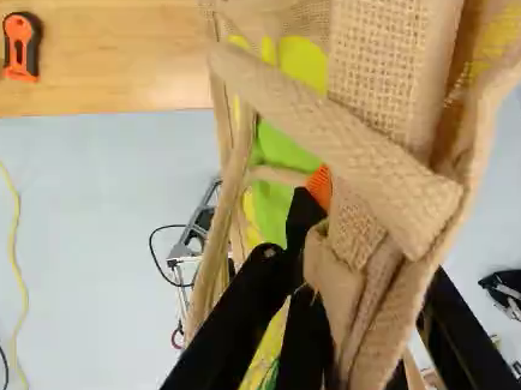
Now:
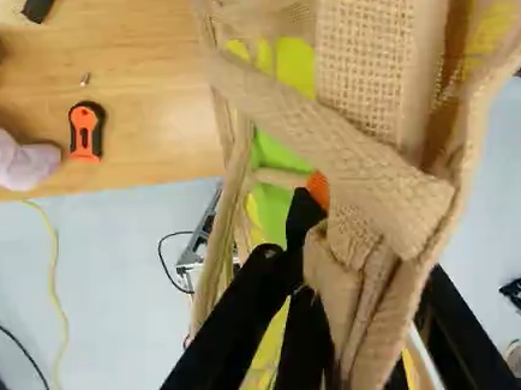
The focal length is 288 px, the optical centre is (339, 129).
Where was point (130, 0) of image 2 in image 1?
out of view
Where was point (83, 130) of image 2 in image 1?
[17, 42]
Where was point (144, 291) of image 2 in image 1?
[109, 263]
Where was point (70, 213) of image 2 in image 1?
[33, 174]
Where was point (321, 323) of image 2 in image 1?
on the gripper
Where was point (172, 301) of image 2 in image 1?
[138, 276]
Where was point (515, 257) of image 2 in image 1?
[496, 249]
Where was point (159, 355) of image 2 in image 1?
[122, 332]
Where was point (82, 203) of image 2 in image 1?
[46, 165]
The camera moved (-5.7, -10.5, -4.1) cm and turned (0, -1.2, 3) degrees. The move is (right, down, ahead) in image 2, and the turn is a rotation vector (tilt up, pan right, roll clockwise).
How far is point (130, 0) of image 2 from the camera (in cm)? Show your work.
Same point in image 1: out of view, so can't triangulate
Depth ≈ 44.2 cm
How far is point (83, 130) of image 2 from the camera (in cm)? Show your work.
Same point in image 1: (17, 42)
Lens distortion: too large to triangulate
Depth ≈ 46.4 cm
